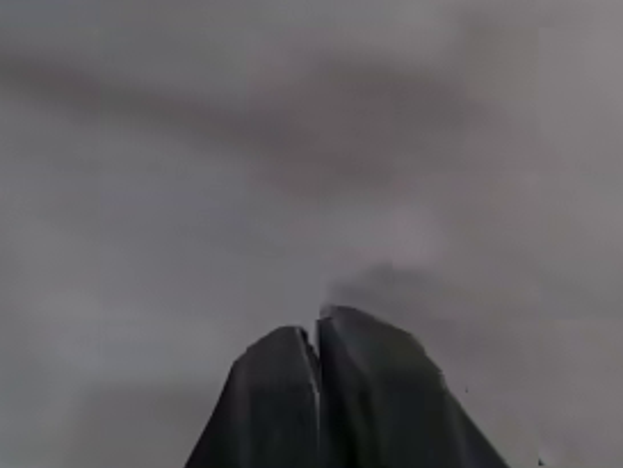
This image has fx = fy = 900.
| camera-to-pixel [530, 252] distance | 13.5 cm |
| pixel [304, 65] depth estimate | 14.3 cm |
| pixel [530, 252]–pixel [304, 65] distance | 4.5 cm |
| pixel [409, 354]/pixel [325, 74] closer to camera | pixel [409, 354] |
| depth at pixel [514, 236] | 13.5 cm |
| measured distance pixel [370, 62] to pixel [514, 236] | 3.5 cm |
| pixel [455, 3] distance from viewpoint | 14.9 cm |
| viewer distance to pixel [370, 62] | 14.4 cm |
